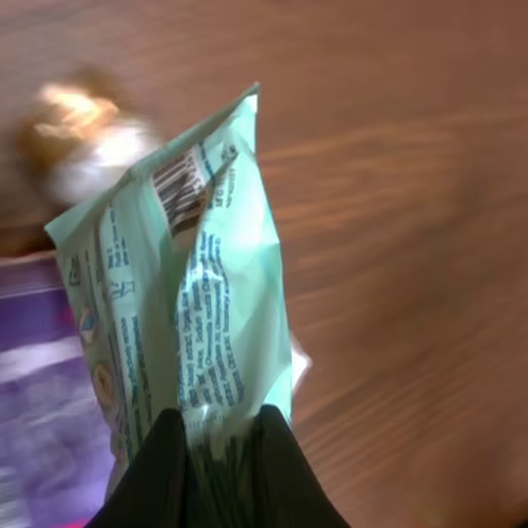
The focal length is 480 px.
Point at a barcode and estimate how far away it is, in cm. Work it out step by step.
Pixel: (179, 181)
Edge pixels: (160, 199), (204, 183)
Size in pixels = √((204 - 160)² + (199 - 183)²) = 47 px
Actual size ≈ 1.0 cm
Distance from the camera = focal length · actual size / size in pixels = 480 · 1.0 / 47 = 10.2 cm
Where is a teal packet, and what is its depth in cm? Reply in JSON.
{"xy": [169, 255], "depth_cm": 9.9}
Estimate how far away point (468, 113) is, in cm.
32.7
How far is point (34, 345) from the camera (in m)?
0.18
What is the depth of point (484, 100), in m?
0.33
